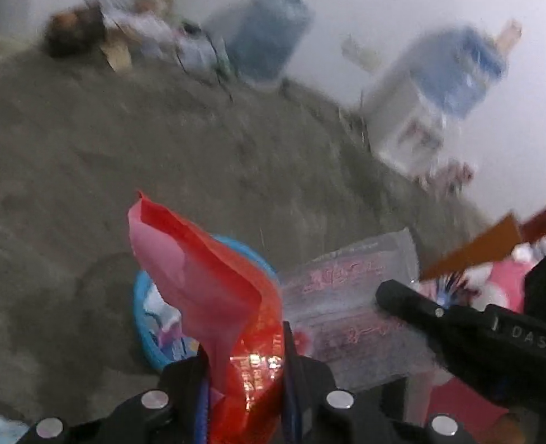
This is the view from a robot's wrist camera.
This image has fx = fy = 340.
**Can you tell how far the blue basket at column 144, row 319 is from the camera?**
19 inches

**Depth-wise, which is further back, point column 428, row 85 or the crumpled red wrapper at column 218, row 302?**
point column 428, row 85

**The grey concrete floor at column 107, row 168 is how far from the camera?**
31 inches

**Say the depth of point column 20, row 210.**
24 inches

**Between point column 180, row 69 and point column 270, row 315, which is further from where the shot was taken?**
point column 180, row 69

